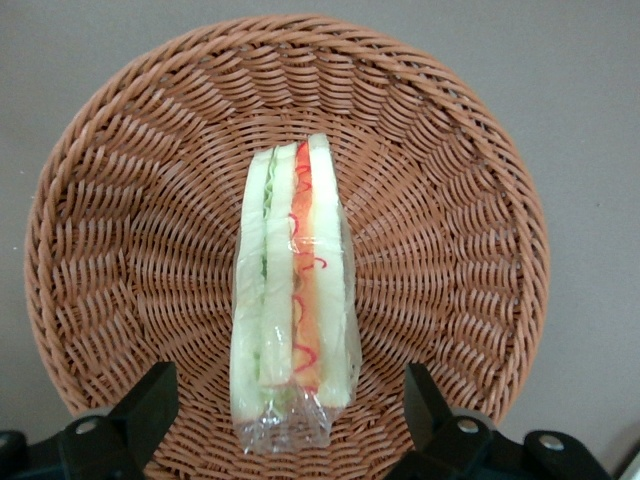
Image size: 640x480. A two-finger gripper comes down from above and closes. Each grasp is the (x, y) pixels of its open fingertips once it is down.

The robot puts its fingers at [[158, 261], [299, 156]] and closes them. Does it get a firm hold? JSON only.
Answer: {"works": false, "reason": "slips"}

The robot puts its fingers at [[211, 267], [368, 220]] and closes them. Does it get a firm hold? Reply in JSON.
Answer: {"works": true}

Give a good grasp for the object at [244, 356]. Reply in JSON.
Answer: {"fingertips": [[219, 320], [369, 305]]}

